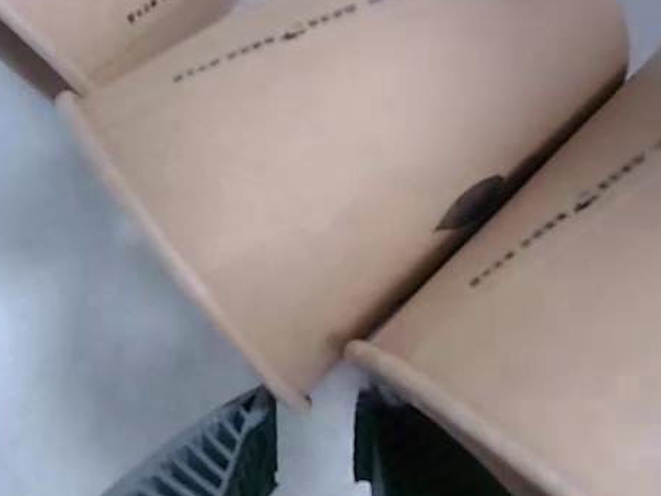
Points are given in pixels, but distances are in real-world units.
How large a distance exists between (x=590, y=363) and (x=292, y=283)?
47mm

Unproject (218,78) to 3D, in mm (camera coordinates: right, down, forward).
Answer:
(-17, -26, 104)

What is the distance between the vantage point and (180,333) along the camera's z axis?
164 mm

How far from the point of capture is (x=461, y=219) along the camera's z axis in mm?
122

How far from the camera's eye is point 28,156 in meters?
0.184

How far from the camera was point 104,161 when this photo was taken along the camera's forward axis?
9.8cm

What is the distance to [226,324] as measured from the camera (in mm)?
106

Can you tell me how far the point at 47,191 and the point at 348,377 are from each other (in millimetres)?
98

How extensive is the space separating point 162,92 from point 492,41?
0.183 feet

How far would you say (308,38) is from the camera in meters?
0.106

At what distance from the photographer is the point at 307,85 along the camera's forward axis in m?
0.105

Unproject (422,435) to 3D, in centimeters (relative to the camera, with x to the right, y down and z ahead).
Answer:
(1.6, 3.2, 11.2)

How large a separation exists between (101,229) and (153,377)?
0.043 meters

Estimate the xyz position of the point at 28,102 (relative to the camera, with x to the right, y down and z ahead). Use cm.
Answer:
(-8.6, -4.1, 18.8)

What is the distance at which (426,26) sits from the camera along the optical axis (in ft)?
0.362

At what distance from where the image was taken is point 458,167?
0.117 metres

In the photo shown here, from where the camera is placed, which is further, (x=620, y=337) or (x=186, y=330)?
(x=186, y=330)

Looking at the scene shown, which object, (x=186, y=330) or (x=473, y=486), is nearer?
(x=473, y=486)

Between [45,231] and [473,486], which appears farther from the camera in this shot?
[45,231]

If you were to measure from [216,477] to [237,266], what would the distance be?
33 millimetres

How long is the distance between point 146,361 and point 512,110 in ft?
0.344
